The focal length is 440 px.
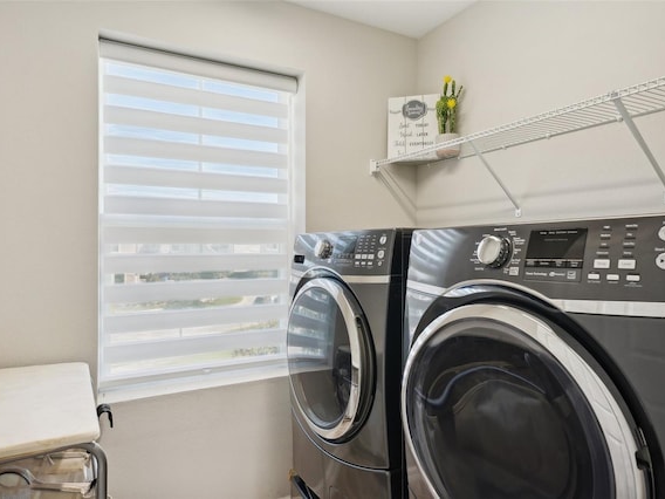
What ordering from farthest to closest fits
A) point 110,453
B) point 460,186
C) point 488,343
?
point 460,186, point 110,453, point 488,343

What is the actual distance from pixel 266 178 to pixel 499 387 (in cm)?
155

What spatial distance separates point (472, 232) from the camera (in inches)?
41.0

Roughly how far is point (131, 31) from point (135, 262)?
936 mm

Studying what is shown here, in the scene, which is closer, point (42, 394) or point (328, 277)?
point (42, 394)

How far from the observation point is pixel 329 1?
2.08 meters

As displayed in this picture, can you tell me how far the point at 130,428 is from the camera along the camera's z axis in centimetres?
176

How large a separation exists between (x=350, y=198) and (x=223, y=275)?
737mm

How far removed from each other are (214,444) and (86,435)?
3.56 ft

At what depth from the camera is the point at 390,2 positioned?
2.09m

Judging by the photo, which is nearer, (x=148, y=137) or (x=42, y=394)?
(x=42, y=394)

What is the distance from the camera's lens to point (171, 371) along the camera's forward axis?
6.40 feet

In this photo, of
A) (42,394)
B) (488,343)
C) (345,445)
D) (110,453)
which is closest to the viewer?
(488,343)

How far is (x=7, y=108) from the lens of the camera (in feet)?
5.22

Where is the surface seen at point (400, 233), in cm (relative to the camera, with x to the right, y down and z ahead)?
(21, -5, 135)

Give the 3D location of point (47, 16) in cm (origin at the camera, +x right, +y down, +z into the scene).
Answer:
(-105, -85, 165)

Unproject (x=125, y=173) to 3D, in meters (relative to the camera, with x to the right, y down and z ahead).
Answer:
(-0.87, -0.32, 1.89)

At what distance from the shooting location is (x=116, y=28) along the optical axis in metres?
1.76

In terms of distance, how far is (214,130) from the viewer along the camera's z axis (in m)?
2.04

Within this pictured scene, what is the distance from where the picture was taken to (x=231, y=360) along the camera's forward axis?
209 centimetres

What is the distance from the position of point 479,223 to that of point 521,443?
1.28 m

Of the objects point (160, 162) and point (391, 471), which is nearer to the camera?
point (391, 471)

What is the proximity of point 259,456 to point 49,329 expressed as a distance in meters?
1.02
